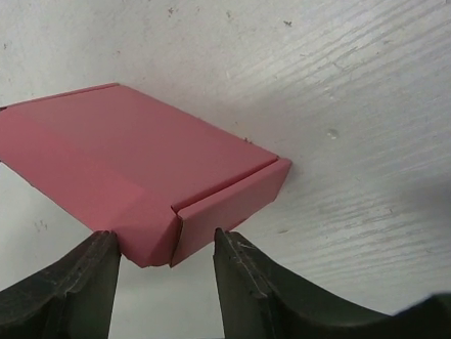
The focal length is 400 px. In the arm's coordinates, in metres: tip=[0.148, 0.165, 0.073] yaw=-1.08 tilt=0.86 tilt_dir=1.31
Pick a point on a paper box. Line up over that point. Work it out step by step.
Paper box: pixel (137, 168)
Spot straight below the gripper: (160, 220)
Offset right in the picture ≈ -0.017 m
Offset up in the picture ≈ 0.015 m
Picture right, in the arm's axes = (cos(yaw), sin(yaw)) = (cos(-1.08), sin(-1.08)) = (0.471, -0.882)
Picture up, in the arm's axes = (-sin(yaw), cos(yaw)) = (0.882, 0.471)
Move = offset right × picture right + offset up × picture up = -0.017 × (0.471, -0.882) + 0.015 × (0.882, 0.471) = (0.005, 0.022) m
Target = tip + move = (0.148, 0.165) + (0.005, 0.022) = (0.153, 0.187) m
Distance to move = √(0.005² + 0.022²) = 0.023 m
Lined up already (within 0.02 m)? 0.023 ≥ 0.02, so no
